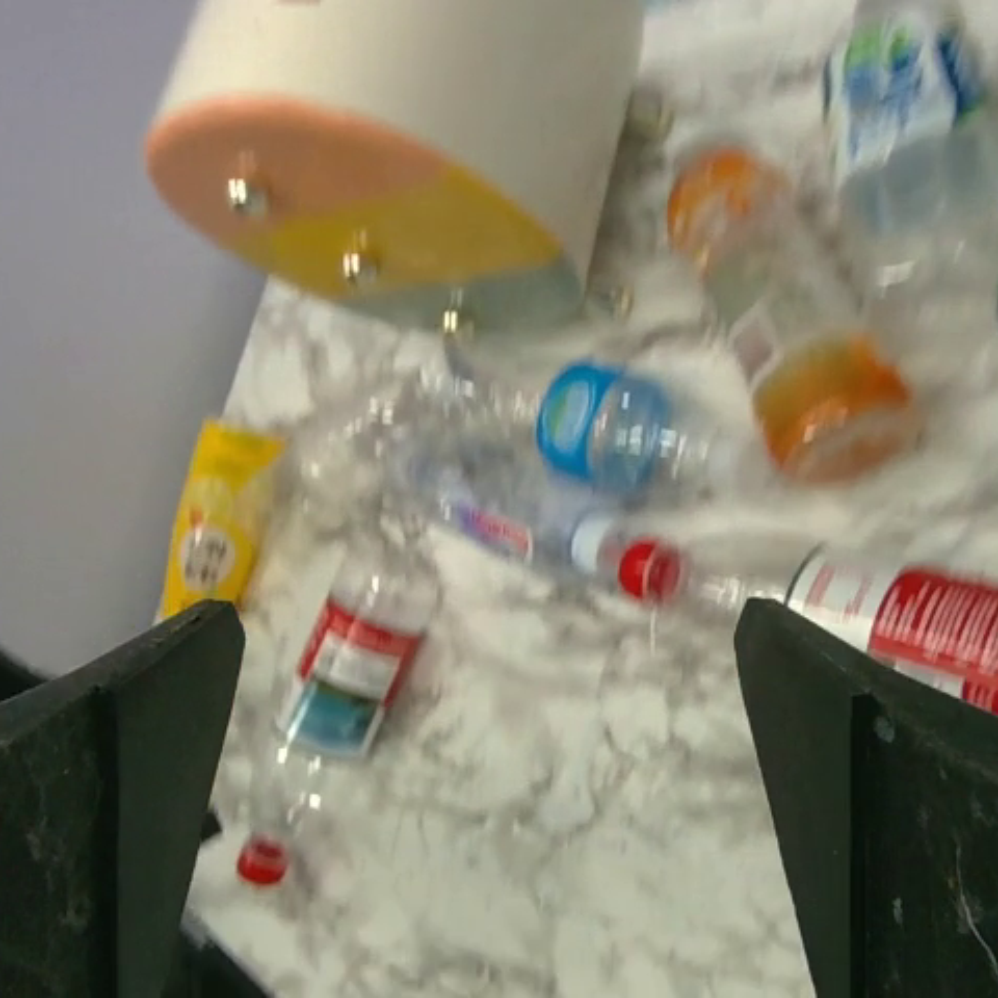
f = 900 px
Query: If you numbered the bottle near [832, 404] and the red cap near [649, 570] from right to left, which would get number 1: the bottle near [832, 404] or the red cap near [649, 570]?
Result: the bottle
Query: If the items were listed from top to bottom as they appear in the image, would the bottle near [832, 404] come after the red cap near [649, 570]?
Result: no
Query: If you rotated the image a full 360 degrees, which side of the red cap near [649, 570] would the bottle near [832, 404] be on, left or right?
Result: right
